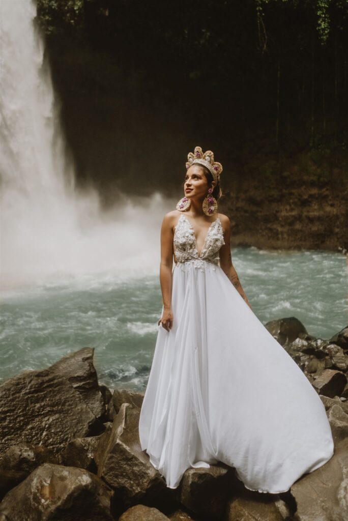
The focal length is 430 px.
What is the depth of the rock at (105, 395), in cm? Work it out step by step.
Edges: (100, 383), (108, 405)
Physical size ≈ 26.8 cm
Size in pixels = √((108 − 100)² + (405 − 383)²) = 23 px
Depth = focal length × physical size ÷ size in pixels = 430 × 26.8 ÷ 23 = 501.0 cm
